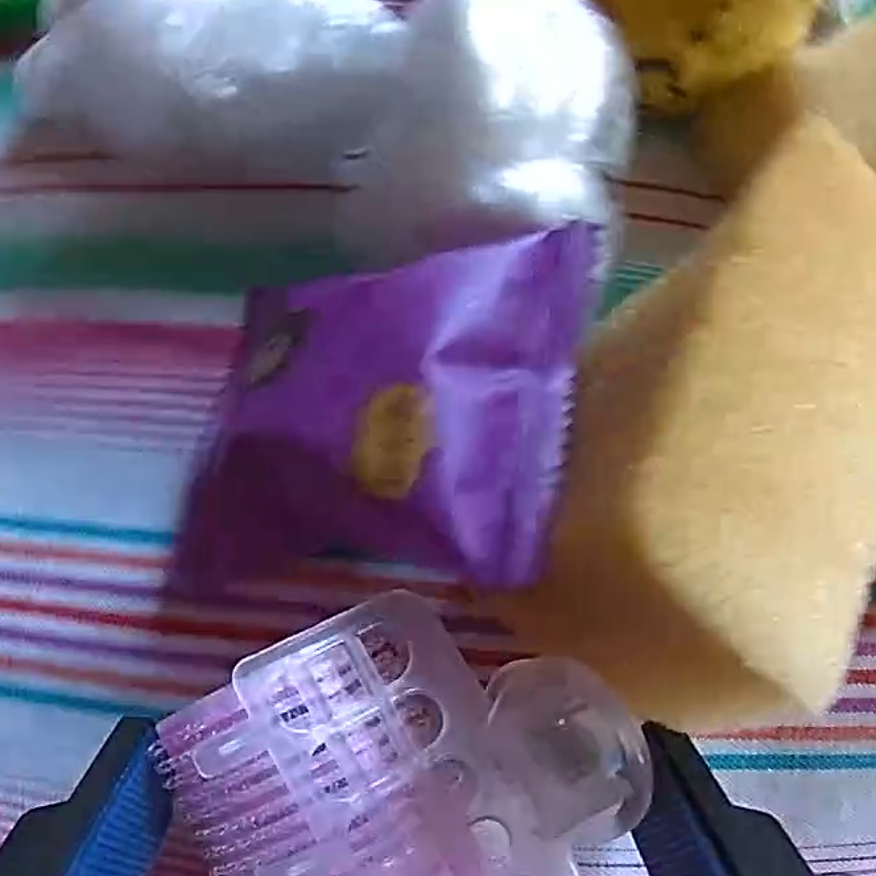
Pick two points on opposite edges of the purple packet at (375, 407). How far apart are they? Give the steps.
True size ≈ 5.0 cm
Endpoints: (220, 409), (571, 405)
Size in the image = √((571 − 220)² + (409 − 405)²) = 351 px
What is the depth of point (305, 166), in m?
0.138
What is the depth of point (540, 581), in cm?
9.8
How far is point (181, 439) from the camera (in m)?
0.141
